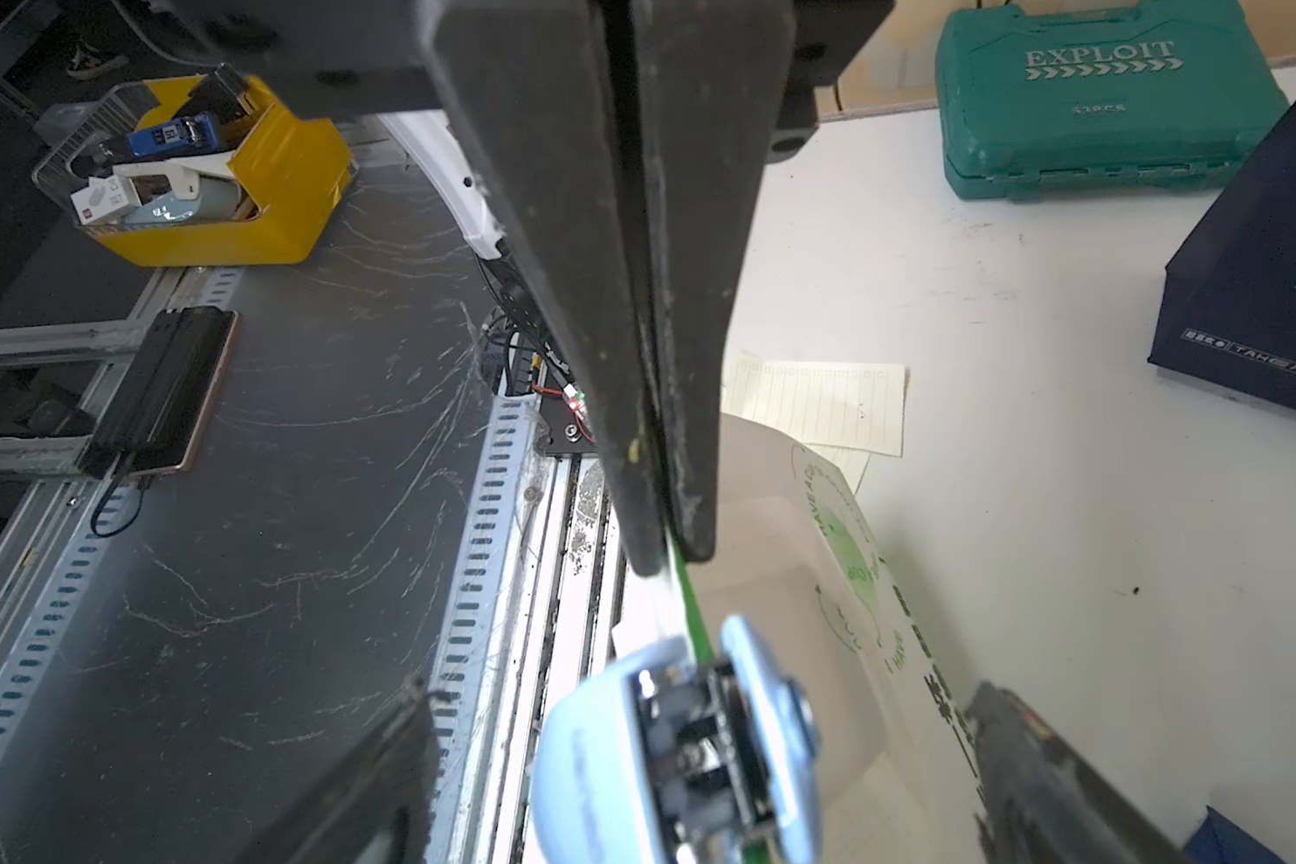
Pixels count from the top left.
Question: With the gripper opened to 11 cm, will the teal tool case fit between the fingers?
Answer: No

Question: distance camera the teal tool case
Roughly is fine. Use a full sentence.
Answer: In this image, the depth of the teal tool case is roughly 47 cm.

